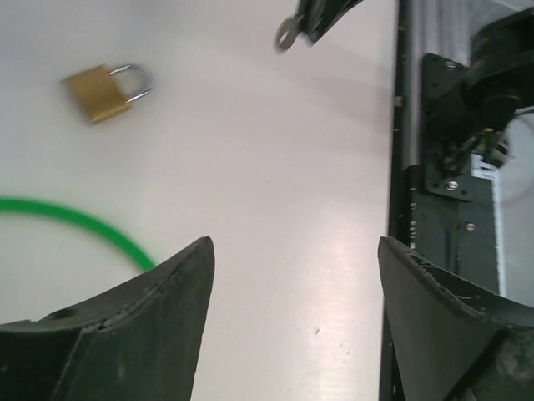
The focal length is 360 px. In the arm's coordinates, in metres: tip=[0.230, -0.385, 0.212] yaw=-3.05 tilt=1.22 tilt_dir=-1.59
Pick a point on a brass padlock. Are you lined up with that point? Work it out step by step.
Brass padlock: at (103, 102)
Where the gripper would land, going straight down: (236, 285)
Gap right in the picture: about -0.131 m
Gap up in the picture: about 0.157 m
Picture right, in the arm's axes = (cos(yaw), sin(yaw)) = (cos(-3.05), sin(-3.05)) = (-0.996, -0.091)
Picture up, in the arm's axes = (-sin(yaw), cos(yaw)) = (0.091, -0.996)
Move = gap right * picture right + gap up * picture up = -0.131 * (-0.996, -0.091) + 0.157 * (0.091, -0.996) = (0.145, -0.144) m
Target = tip + move = (0.230, -0.385) + (0.145, -0.144) = (0.375, -0.529) m
Length of the move = sqrt(0.145^2 + (-0.144)^2) = 0.204 m
Lined up (within 0.02 m)? 0.204 >= 0.02, so no
